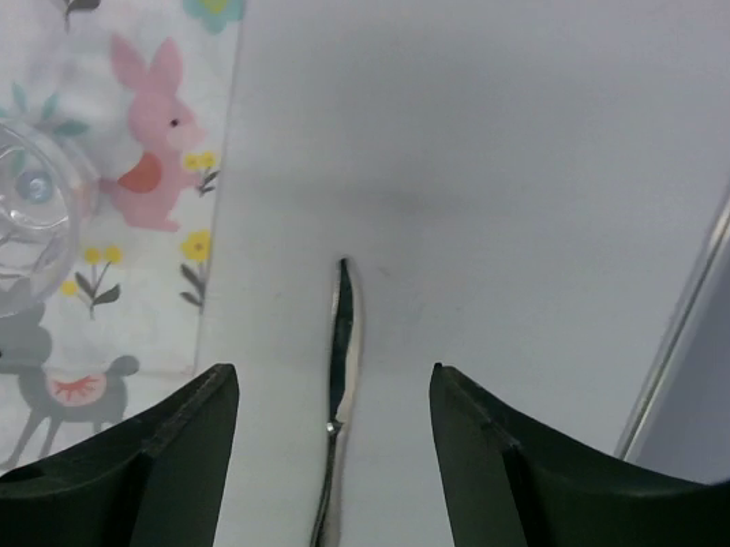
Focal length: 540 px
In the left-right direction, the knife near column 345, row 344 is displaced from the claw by 7 millimeters to the right.
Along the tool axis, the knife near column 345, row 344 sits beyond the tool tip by 83 millimeters.
